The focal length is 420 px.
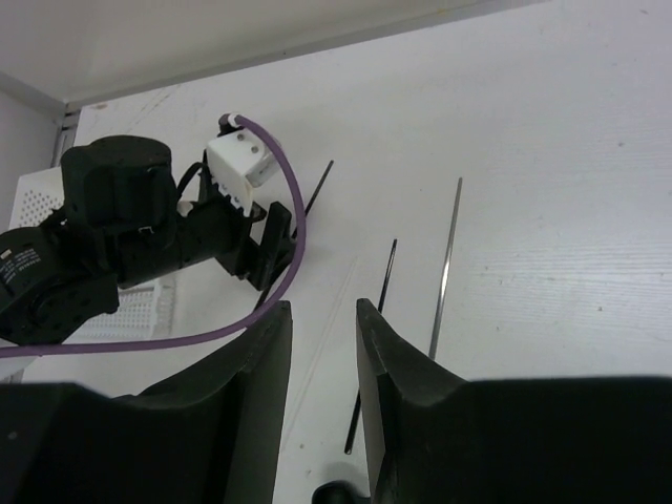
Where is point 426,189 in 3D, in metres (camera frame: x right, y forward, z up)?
(0.096, 0.448, 0.071)

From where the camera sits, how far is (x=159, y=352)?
558 millimetres

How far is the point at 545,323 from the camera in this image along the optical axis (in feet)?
1.227

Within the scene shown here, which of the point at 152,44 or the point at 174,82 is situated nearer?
the point at 152,44

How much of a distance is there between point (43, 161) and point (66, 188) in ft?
2.364

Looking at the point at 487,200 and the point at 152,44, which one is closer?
the point at 487,200

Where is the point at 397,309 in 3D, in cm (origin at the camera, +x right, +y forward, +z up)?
(6.2, 43.4, -5.7)

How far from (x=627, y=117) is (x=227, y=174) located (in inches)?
14.58

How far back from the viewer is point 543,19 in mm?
434

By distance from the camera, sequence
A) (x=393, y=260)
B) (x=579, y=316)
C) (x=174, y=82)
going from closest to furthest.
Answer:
(x=579, y=316) < (x=393, y=260) < (x=174, y=82)

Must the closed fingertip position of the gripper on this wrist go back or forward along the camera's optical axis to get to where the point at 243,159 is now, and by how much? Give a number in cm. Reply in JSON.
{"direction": "forward", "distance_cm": 19.6}

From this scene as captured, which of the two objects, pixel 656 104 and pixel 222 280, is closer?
pixel 656 104

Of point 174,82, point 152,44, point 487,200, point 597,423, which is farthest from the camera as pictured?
point 174,82

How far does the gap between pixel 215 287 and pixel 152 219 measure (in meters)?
0.248

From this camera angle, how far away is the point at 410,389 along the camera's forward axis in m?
0.071

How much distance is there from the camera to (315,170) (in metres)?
0.513

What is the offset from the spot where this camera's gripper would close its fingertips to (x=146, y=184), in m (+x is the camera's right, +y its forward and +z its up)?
(-0.126, 0.134, 0.068)

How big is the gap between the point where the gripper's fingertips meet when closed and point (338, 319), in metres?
0.314

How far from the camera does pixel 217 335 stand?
500 millimetres

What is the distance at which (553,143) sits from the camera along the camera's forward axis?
404 millimetres

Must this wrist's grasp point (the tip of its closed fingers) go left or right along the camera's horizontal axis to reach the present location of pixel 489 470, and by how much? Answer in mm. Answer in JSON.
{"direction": "right", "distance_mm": 16}

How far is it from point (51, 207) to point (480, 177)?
0.636 m

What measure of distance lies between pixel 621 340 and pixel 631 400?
387mm

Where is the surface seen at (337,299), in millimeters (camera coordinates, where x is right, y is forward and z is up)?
(-1, 464, -50)

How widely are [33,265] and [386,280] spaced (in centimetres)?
30.9

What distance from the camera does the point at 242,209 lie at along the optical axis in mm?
378

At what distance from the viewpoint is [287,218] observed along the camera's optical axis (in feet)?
1.313
